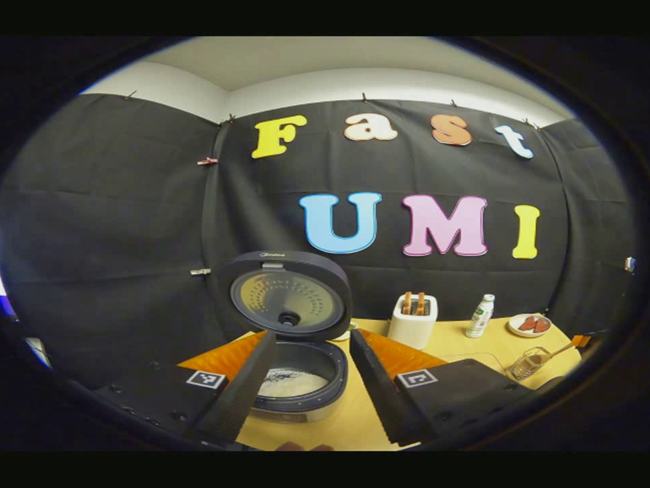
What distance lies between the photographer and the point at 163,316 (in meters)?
0.764

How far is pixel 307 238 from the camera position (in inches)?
35.34

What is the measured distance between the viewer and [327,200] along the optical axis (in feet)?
2.907

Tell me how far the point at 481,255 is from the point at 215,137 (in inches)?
59.96

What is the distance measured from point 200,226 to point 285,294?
0.881 meters

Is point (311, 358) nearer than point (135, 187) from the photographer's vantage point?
Yes

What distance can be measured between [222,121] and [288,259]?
1.276 m

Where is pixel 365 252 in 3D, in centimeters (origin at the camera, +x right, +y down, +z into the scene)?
(16.4, 3.8, 85.0)

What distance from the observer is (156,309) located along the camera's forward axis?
2.416 ft

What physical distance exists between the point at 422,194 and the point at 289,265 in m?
0.700

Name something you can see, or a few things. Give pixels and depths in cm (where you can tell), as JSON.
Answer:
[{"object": "holder", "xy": [525, 364]}, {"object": "spoon", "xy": [558, 351]}, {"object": "dark rice cooker", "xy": [298, 400], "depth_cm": 22.8}]

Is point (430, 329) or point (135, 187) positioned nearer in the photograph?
point (430, 329)

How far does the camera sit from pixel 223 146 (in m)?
1.002

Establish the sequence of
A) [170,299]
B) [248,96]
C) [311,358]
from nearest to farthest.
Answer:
1. [311,358]
2. [170,299]
3. [248,96]

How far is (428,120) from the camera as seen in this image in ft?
2.471

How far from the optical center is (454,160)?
0.723 metres

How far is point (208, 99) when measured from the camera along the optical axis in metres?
0.966

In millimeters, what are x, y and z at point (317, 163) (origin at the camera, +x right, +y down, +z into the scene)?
(-27, -404, 894)
